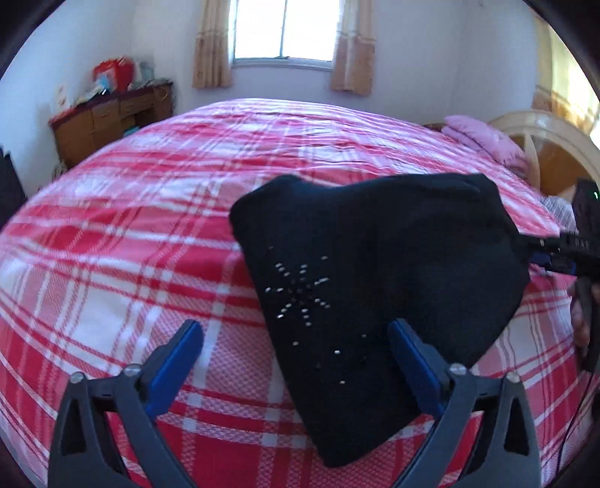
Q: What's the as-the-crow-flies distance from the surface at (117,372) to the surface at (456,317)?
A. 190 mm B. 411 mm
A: A
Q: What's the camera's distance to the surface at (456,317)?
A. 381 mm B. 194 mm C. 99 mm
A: C
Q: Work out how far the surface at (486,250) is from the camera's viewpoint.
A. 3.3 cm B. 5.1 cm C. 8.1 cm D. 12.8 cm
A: D
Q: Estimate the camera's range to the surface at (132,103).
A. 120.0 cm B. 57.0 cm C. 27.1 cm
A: A
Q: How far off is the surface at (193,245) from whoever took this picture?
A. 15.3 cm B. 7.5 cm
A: A
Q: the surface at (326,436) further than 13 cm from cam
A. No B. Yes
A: A
